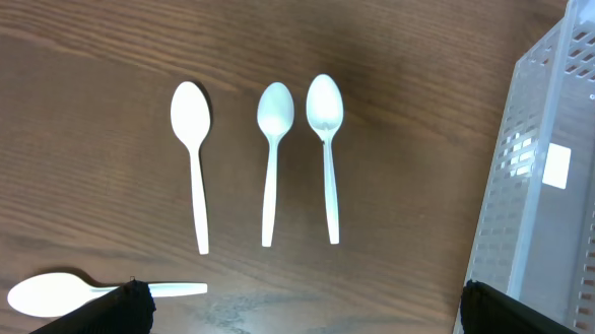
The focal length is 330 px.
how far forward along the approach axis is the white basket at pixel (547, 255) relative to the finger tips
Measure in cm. 19.1 centimeters
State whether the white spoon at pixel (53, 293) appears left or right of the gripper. Left
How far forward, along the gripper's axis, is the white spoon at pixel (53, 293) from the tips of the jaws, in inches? 6.0 inches
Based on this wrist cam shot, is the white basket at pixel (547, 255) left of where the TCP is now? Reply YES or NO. NO
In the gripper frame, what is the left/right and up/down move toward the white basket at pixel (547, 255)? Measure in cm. Right 24.5 centimeters, down 13.6 centimeters
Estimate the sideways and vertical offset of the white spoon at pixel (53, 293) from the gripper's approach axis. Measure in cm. Left 22.8 centimeters, down 15.0 centimeters
